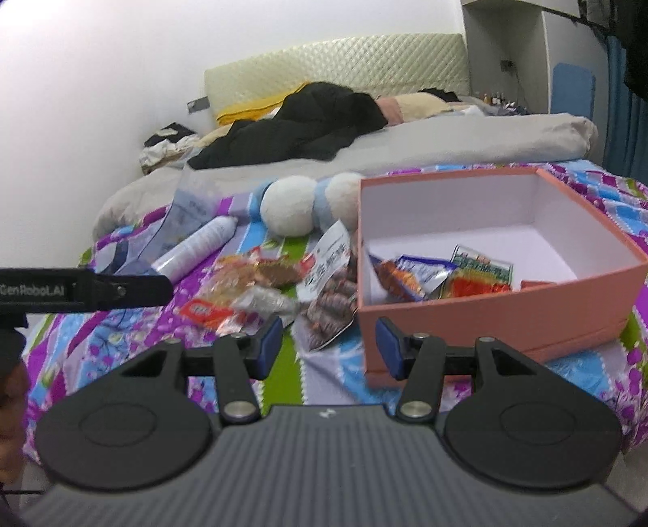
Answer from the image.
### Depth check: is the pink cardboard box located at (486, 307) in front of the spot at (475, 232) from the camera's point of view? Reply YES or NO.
YES.

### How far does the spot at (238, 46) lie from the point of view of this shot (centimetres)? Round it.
169

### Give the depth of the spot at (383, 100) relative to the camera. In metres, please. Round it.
1.21

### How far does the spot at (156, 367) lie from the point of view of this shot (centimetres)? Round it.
7

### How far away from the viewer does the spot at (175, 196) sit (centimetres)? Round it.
54

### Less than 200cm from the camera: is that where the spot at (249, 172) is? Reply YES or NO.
YES.

